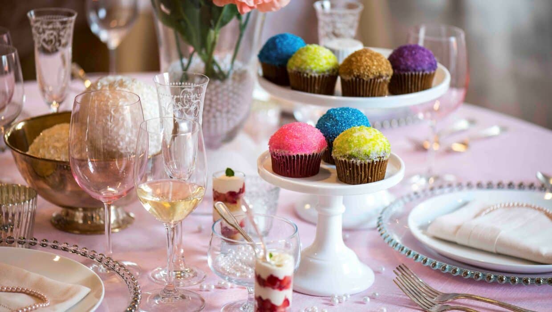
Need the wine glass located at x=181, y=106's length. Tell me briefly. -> 25.2 centimeters, roughly.
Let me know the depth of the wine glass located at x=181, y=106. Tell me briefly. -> The camera is 109.9 centimeters from the wine glass located at x=181, y=106.
